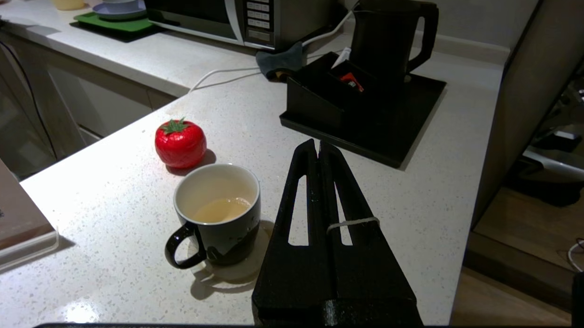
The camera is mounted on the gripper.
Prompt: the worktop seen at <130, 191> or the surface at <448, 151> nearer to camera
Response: worktop seen at <130, 191>

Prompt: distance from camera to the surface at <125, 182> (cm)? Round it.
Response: 46

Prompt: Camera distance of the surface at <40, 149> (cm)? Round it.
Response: 146

